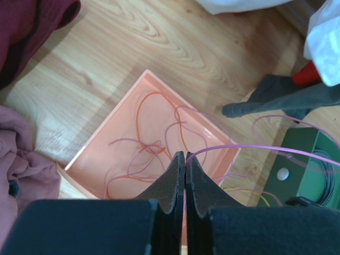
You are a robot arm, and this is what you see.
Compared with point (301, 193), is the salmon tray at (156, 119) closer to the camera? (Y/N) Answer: Y
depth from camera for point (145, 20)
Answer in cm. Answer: Point (145, 20) sits about 34.0 cm away.
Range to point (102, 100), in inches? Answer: Approximately 12.5 in.
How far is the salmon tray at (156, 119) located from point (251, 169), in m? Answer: That's roughly 0.189 m.
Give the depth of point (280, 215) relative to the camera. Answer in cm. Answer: 3.1 cm from the camera.
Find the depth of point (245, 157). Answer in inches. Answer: Depth: 15.2 in.
